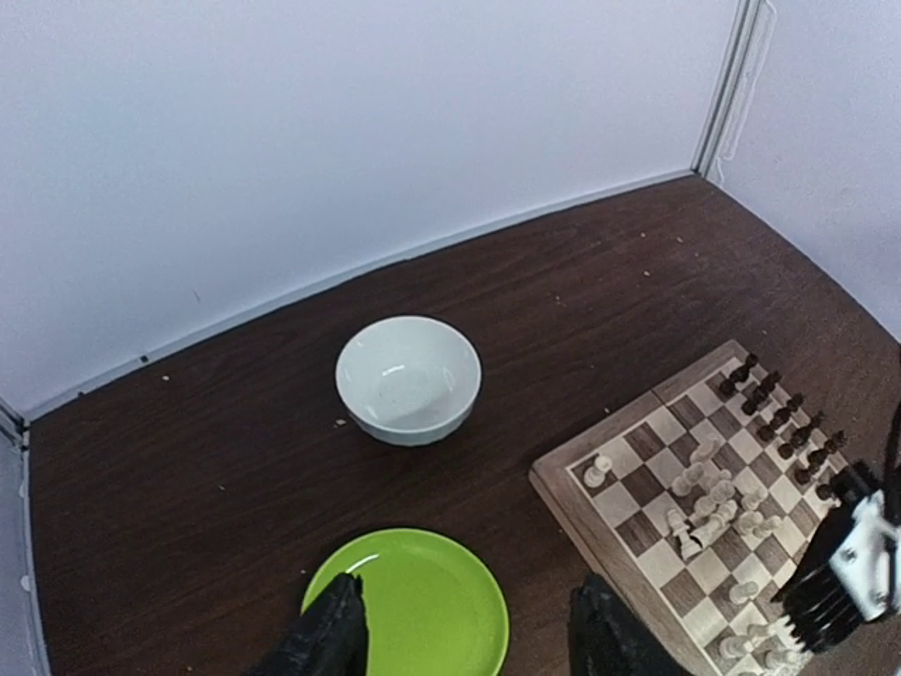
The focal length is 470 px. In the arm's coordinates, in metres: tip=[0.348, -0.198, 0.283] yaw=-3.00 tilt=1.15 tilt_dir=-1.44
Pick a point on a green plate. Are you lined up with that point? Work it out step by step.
Green plate: pixel (437, 609)
Going straight down, the gripper lands at: (459, 669)
Offset right in the image ≈ -0.018 m
Offset up in the image ≈ 0.046 m
Image right, in the arm's axes = (cos(yaw), sin(yaw)) = (cos(-3.00), sin(-3.00)) = (-0.990, -0.141)
Image up, in the arm's axes = (-sin(yaw), cos(yaw)) = (0.141, -0.990)
Move = offset right · image right + offset up · image up = -0.018 · (-0.990, -0.141) + 0.046 · (0.141, -0.990) = (0.024, -0.043) m
Goal = tip + move = (0.348, -0.198) + (0.024, -0.043) = (0.372, -0.241) m
Distance to move = √(0.024² + (-0.043)²) = 0.049 m
Lined up (within 0.02 m)? 0.049 ≥ 0.02, so no
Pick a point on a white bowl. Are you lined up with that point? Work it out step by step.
White bowl: pixel (408, 373)
Going straight down, the gripper lands at: (459, 669)
Offset right in the image ≈ -0.050 m
Offset up in the image ≈ 0.249 m
Image right, in the arm's axes = (cos(yaw), sin(yaw)) = (cos(-3.00), sin(-3.00)) = (-0.990, -0.141)
Image up, in the arm's axes = (-sin(yaw), cos(yaw)) = (0.141, -0.990)
Move = offset right · image right + offset up · image up = -0.050 · (-0.990, -0.141) + 0.249 · (0.141, -0.990) = (0.085, -0.239) m
Goal = tip + move = (0.348, -0.198) + (0.085, -0.239) = (0.433, -0.437) m
Distance to move = √(0.085² + (-0.239)²) = 0.254 m
Lined up (within 0.02 m)? 0.254 ≥ 0.02, so no
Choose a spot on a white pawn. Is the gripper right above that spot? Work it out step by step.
White pawn: pixel (601, 465)
Going straight down, the gripper lands at: (459, 669)
Offset right in the image ≈ 0.105 m
Offset up in the image ≈ 0.145 m
Image right, in the arm's axes = (cos(yaw), sin(yaw)) = (cos(-3.00), sin(-3.00)) = (-0.990, -0.141)
Image up, in the arm's axes = (-sin(yaw), cos(yaw)) = (0.141, -0.990)
Move = offset right · image right + offset up · image up = 0.105 · (-0.990, -0.141) + 0.145 · (0.141, -0.990) = (-0.084, -0.158) m
Goal = tip + move = (0.348, -0.198) + (-0.084, -0.158) = (0.264, -0.356) m
Distance to move = √((-0.084)² + (-0.158)²) = 0.179 m
Lined up (within 0.02 m)? 0.179 ≥ 0.02, so no
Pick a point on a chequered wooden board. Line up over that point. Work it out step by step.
Chequered wooden board: pixel (649, 449)
Going straight down, the gripper lands at: (459, 669)
Offset right in the image ≈ 0.162 m
Offset up in the image ≈ 0.173 m
Image right, in the arm's axes = (cos(yaw), sin(yaw)) = (cos(-3.00), sin(-3.00)) = (-0.990, -0.141)
Image up, in the arm's axes = (-sin(yaw), cos(yaw)) = (0.141, -0.990)
Move = offset right · image right + offset up · image up = 0.162 · (-0.990, -0.141) + 0.173 · (0.141, -0.990) = (-0.136, -0.194) m
Goal = tip + move = (0.348, -0.198) + (-0.136, -0.194) = (0.212, -0.392) m
Distance to move = √((-0.136)² + (-0.194)²) = 0.237 m
Already lined up (within 0.02 m)? 0.237 ≥ 0.02, so no
